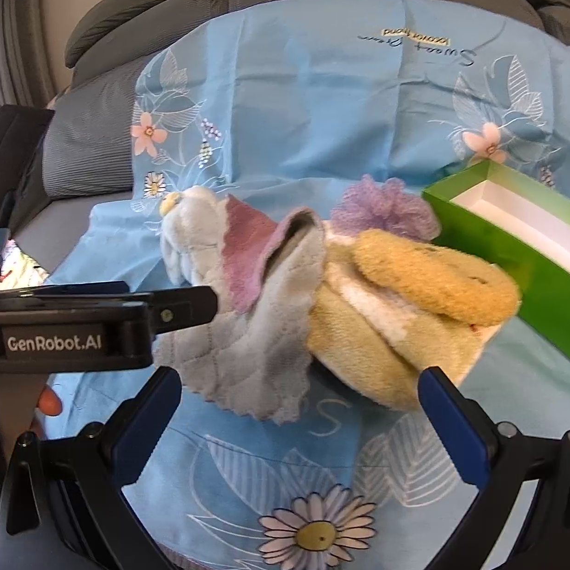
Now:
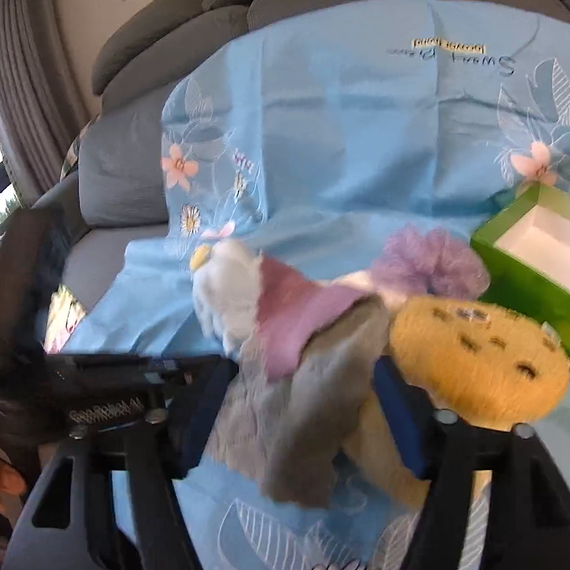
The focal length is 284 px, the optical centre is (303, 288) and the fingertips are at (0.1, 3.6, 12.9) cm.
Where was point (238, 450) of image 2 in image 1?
[207, 380]
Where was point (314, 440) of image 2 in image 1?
[276, 356]
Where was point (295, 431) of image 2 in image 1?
[258, 350]
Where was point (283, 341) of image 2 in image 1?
[248, 273]
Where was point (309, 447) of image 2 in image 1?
[273, 364]
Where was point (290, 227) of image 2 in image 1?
[253, 188]
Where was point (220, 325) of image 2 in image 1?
[189, 263]
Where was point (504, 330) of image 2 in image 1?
[455, 259]
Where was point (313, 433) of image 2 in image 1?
[274, 349]
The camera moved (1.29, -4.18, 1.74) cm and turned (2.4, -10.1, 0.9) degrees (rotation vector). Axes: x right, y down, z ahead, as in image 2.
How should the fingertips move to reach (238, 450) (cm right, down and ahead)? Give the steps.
Same point in image 1: (207, 380)
Lens distortion: too large to triangulate
Depth by eye: about 15.8 cm
Right of the camera: about -4.2 cm
Down from the camera: about 10.5 cm
From the fingertips = (right, down, depth) - fingertips = (-4.2, 10.5, 15.8) - (0.1, 3.6, 12.9) = (-4.3, 6.9, 2.9) cm
Would closing now pinch that exact spot? no
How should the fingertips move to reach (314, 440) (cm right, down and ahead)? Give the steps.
Same point in image 1: (276, 356)
Lens distortion: too large to triangulate
Depth by eye: about 13.1 cm
Right of the camera: about 0.6 cm
Down from the camera: about 7.8 cm
From the fingertips = (right, down, depth) - fingertips = (0.6, 7.8, 13.1) - (0.1, 3.6, 12.9) = (0.5, 4.2, 0.2) cm
Would closing now pinch that exact spot? no
